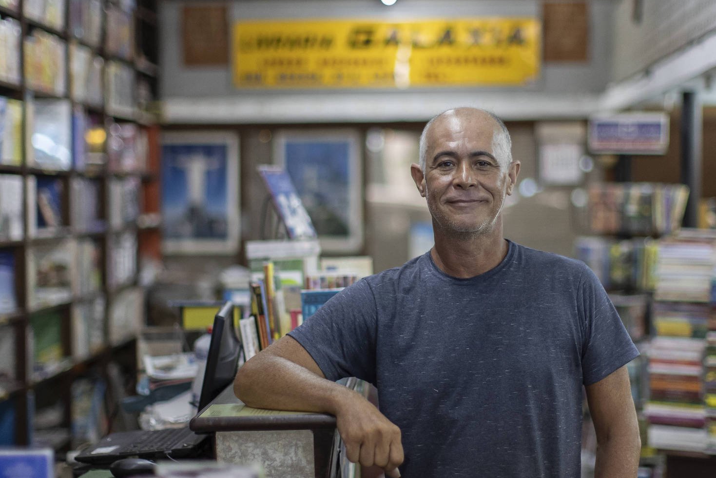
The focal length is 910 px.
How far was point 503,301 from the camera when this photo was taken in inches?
73.1

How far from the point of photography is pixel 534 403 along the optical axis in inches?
70.1

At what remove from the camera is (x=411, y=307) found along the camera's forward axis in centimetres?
189

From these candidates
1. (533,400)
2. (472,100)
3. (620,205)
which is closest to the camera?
(533,400)

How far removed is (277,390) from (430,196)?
0.52m

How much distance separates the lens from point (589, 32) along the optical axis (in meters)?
7.80

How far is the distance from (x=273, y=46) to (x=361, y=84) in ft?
2.68

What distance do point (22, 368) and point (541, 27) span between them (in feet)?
16.6

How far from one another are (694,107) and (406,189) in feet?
8.18

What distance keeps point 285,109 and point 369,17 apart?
1053 mm

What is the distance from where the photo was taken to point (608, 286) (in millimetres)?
5698

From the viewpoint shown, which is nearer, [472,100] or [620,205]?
[620,205]

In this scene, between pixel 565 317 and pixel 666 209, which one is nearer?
pixel 565 317

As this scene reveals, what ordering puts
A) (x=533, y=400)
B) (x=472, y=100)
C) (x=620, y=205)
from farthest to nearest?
1. (x=472, y=100)
2. (x=620, y=205)
3. (x=533, y=400)

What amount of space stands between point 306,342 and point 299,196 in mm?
6074

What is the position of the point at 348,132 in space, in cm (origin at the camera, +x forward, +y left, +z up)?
(792, 8, 91)

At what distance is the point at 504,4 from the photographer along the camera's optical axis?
7.79 m

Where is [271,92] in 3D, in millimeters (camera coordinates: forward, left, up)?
(7882, 730, 1236)

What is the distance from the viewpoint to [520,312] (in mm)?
1837

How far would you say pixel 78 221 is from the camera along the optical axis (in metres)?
5.82

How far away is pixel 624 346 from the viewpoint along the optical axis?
1.85 metres

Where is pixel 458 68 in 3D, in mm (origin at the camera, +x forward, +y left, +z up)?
(7783, -851, 1434)

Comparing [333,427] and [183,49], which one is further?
[183,49]
